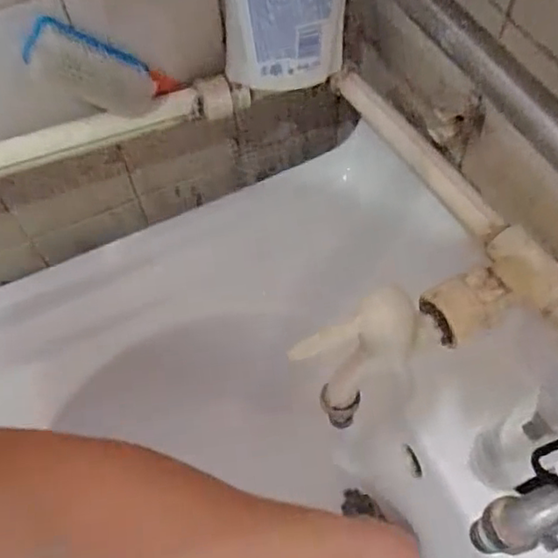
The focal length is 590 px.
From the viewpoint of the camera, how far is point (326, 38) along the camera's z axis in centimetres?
43.4

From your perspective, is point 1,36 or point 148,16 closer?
point 1,36

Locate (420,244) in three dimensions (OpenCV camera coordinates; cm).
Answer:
(11.7, -2.8, 49.3)

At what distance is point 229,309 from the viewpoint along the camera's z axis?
19.85 inches

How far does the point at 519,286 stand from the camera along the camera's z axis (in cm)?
36.0

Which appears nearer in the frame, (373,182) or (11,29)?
(11,29)

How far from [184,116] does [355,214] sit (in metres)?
0.164

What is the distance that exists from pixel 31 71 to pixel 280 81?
0.181m

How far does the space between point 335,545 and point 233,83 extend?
348mm

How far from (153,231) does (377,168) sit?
19.8 cm

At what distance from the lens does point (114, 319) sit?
0.492 meters

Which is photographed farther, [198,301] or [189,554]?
[198,301]

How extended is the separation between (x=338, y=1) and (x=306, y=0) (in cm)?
2.5

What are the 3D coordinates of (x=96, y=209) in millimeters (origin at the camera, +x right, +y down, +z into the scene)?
(-176, -67, 565)

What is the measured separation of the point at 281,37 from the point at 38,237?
11.68 inches

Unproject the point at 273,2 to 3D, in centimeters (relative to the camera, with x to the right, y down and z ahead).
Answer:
(-0.4, -18.9, 40.4)

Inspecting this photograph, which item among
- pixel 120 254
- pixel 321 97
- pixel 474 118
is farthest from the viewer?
pixel 321 97

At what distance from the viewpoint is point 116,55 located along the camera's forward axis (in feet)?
1.357

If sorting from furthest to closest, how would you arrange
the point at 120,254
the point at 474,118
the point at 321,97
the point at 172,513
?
the point at 321,97
the point at 120,254
the point at 474,118
the point at 172,513

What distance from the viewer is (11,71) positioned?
0.399 m

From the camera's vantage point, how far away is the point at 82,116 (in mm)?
438

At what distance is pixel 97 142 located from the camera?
1.462ft

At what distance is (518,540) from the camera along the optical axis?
0.244 meters
